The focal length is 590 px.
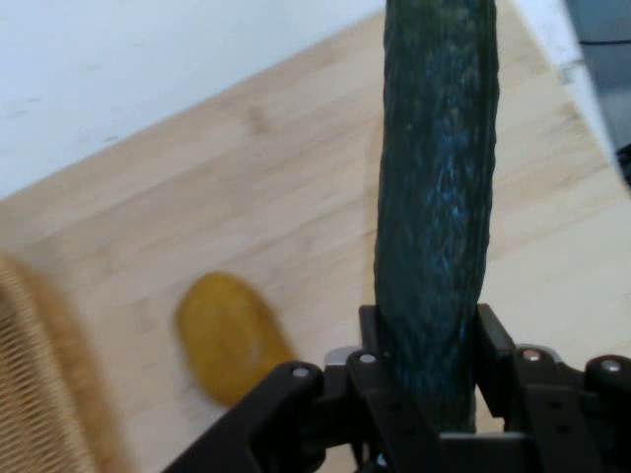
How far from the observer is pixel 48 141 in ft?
1.491

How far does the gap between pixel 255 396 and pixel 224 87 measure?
0.345 metres

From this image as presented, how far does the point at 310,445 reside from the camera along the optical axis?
135 millimetres

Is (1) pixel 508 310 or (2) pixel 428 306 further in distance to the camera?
(1) pixel 508 310

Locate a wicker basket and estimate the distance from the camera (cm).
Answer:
(39, 395), 38.4 cm

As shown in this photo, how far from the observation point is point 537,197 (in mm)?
371

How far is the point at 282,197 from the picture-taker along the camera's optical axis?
0.404m

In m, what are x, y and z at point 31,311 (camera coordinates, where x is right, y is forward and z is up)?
(-0.179, 0.379, -0.048)

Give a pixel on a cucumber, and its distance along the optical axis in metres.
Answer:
[436,197], 0.154 metres

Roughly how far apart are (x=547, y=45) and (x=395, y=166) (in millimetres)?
294

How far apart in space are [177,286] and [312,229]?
10.0 cm

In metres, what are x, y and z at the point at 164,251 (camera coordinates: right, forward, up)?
(-0.105, 0.413, -0.011)

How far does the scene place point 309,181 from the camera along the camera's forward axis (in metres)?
0.403

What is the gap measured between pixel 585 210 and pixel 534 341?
85 millimetres

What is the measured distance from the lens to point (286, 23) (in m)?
0.436

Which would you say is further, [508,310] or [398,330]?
[508,310]

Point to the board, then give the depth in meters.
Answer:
[297,188], 0.403 meters

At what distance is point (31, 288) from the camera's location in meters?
0.394

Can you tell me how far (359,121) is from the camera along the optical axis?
0.404m
